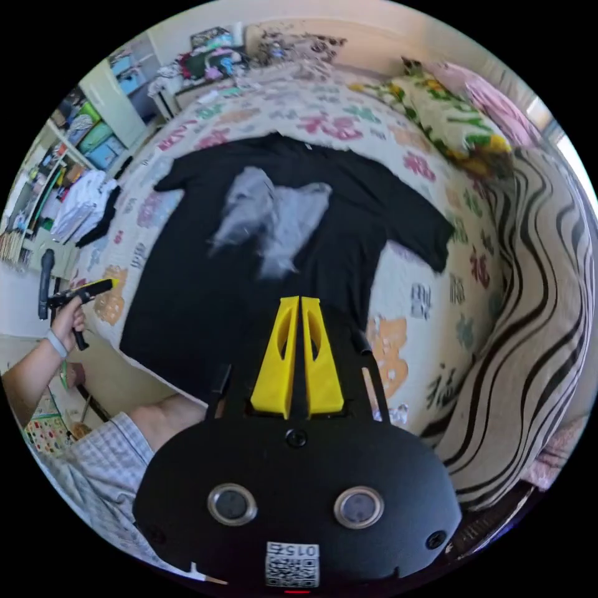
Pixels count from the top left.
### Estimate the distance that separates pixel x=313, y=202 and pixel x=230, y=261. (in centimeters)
21.0 cm

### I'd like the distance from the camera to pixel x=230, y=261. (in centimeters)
32.3 cm

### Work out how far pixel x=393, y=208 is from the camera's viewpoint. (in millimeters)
343 mm

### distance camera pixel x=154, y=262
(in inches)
12.7 in

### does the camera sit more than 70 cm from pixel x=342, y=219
no

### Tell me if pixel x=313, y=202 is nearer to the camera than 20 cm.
no

